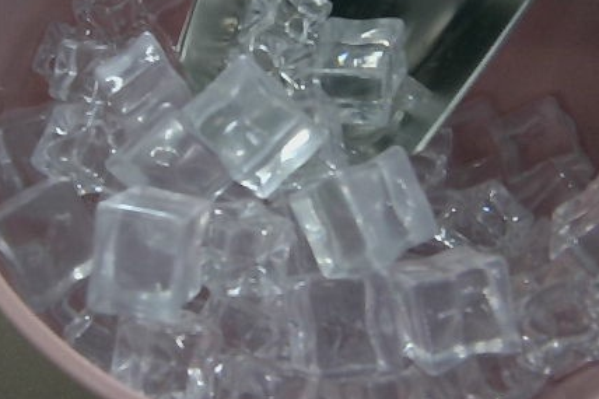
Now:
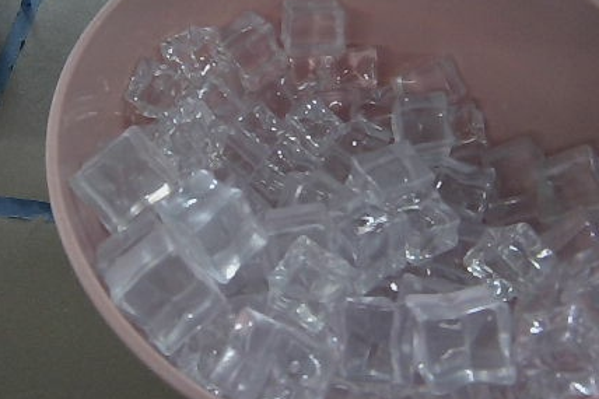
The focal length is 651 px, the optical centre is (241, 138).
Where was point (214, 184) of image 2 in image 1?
moved
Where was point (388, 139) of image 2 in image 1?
moved
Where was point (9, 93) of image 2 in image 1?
out of view
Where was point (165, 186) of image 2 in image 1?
moved
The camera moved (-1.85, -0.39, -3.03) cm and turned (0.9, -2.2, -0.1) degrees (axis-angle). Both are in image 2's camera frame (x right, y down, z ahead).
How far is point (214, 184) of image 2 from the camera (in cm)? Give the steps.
Same point in image 1: it moved, so can't triangulate
Estimated depth ≈ 21.0 cm
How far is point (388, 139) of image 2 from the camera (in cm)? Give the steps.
Same point in image 1: it moved, so can't triangulate
Estimated depth ≈ 25.1 cm
